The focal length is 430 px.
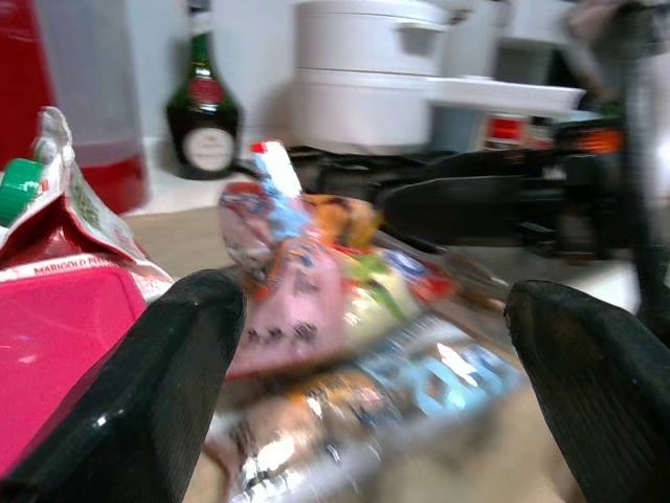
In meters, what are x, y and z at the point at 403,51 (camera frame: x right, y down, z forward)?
(0.073, -0.224, 0.480)

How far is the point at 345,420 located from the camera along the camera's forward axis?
6.10 inches

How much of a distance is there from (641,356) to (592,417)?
1.5 centimetres

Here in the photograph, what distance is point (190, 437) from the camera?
0.072 meters

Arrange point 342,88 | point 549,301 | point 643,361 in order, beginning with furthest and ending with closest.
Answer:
point 342,88
point 549,301
point 643,361

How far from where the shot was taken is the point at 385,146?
0.513m

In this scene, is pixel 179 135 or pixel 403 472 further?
pixel 179 135

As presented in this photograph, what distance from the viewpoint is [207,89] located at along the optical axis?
0.518 metres

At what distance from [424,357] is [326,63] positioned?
16.34 inches

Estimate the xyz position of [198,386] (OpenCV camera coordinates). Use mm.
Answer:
(-24, 23, 74)

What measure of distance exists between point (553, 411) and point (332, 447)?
86mm

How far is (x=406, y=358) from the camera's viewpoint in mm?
178

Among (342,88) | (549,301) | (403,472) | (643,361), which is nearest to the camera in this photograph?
(643,361)

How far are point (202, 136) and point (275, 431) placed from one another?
1.472 ft

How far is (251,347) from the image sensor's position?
170 mm

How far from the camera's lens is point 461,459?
6.87 inches

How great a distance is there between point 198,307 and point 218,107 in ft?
1.634

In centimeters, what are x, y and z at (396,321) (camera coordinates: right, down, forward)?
(2.5, 3.1, 18.9)

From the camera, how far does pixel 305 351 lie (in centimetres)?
17.0

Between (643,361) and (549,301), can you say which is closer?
(643,361)

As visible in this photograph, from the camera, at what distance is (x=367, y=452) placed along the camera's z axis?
0.496ft

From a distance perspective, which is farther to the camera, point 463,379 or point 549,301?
point 463,379

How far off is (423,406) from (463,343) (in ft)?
0.125
